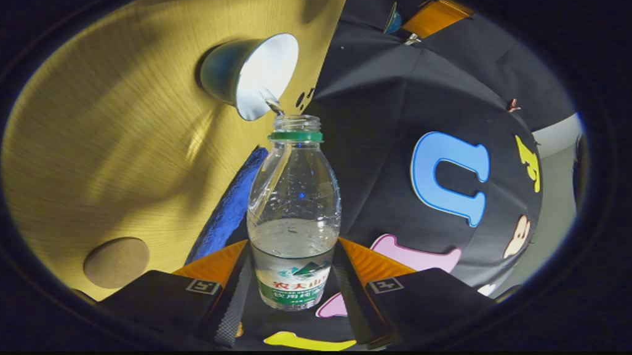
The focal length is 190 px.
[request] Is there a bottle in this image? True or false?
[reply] True.
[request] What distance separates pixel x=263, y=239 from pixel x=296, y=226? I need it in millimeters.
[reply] 25 mm.
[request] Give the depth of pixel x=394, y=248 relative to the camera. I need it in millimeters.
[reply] 410 mm.
